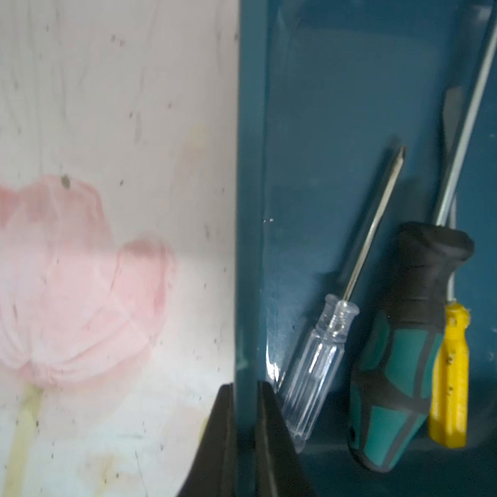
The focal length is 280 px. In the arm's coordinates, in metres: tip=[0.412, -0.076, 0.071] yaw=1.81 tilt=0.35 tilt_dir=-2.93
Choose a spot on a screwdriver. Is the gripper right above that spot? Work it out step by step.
Screwdriver: at (394, 366)
Spot straight below the gripper: (243, 328)
Gap right in the image ≈ 0.065 m
Gap up in the image ≈ -0.004 m
Image right, in the arm's axes = (cos(yaw), sin(yaw)) = (cos(1.81), sin(1.81)) = (-0.237, 0.972)
Image up, in the arm's axes = (-sin(yaw), cos(yaw)) = (-0.972, -0.237)
Move = gap right × image right + gap up × image up = 0.065 × (-0.237, 0.972) + (-0.004) × (-0.972, -0.237) = (-0.012, 0.064) m
New position = tip + move = (0.412, -0.076) + (-0.012, 0.064) = (0.400, -0.012) m
Length of the move = √((-0.012)² + 0.064²) = 0.065 m
Lined up (within 0.02 m)? 0.065 ≥ 0.02, so no
